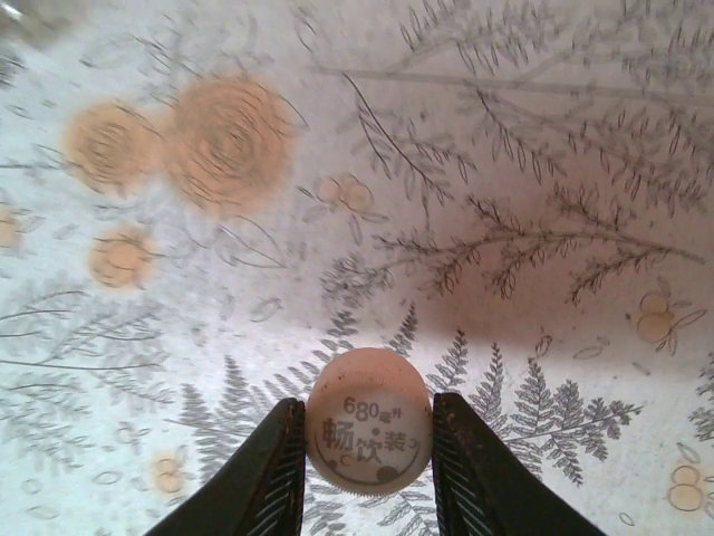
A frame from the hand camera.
So how far is the spot at pixel (647, 488) from the white bottle cap at (369, 433)?
11.8 cm
Along the viewing direction, how far away is the white bottle cap at (369, 433)?
9.0 cm
Which is further off, the spot at pixel (401, 478) or the spot at pixel (473, 31)?
the spot at pixel (473, 31)
If I'm looking through this camera, how far away is the spot at pixel (647, 488)?
14.6 cm
Tell me the distance from the viewpoint to the spot at pixel (238, 82).
14.2 cm
how far away is the spot at pixel (530, 329) from the camera in this shot
14.3 cm
